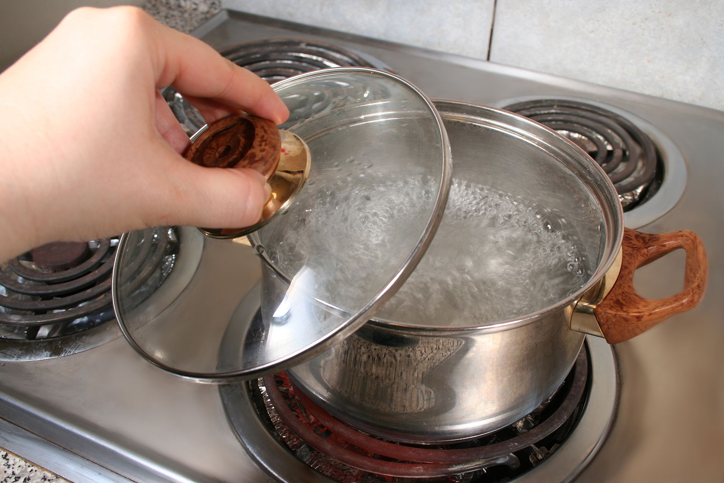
Who's farther from the camera here, the unlit coil burner @ (280, 69) or the pot lid @ (298, 245)? -> The unlit coil burner.
From the camera, how far is the stainless steel pot @ (498, 351)? -> About 33.3 cm.
How much distance lies between the pot lid @ (298, 245) and point (530, 282), point to point? -> About 13.4 cm.
Is point (210, 157) at less than 60 cm from the camera? (Y/N) -> Y.
